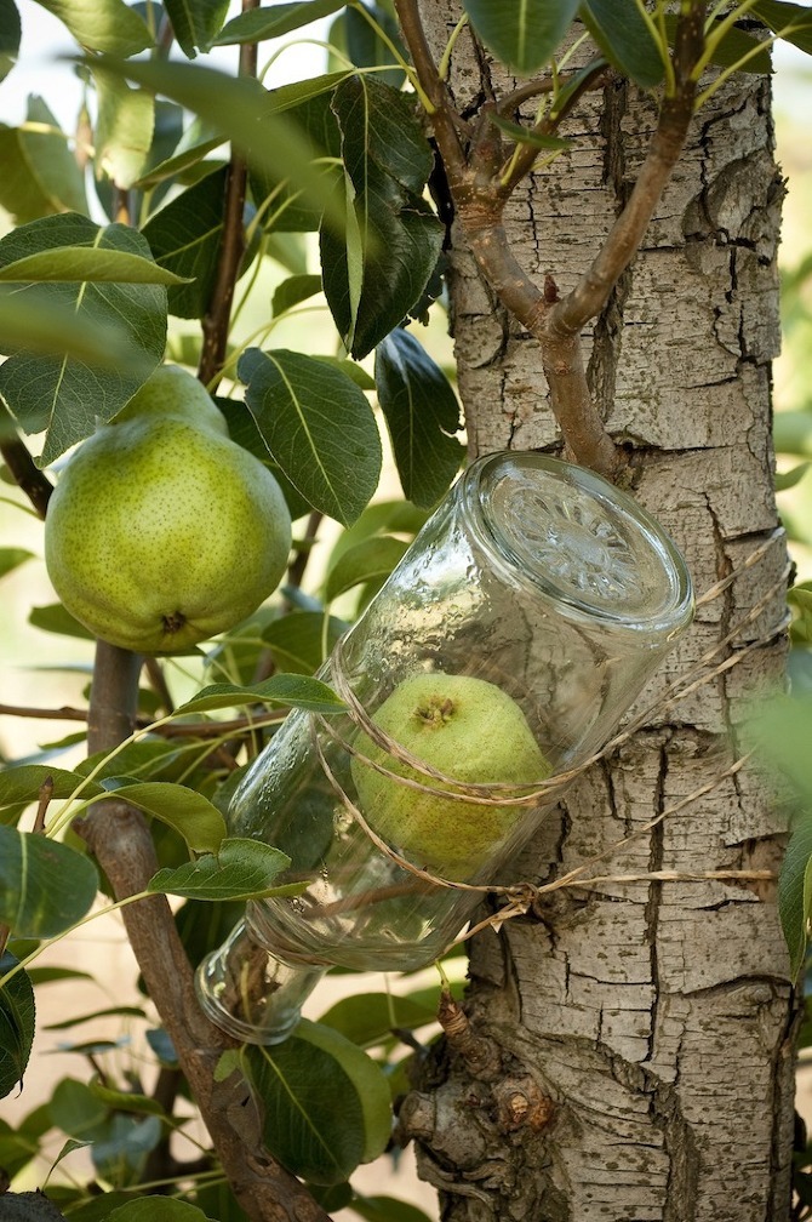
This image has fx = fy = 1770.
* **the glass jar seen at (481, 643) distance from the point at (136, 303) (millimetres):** 147
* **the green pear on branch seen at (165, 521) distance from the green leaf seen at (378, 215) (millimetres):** 117
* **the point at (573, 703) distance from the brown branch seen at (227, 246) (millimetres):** 222
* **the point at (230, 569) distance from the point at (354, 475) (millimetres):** 52
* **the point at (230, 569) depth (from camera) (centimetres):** 57
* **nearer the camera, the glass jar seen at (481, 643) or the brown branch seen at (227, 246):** glass jar
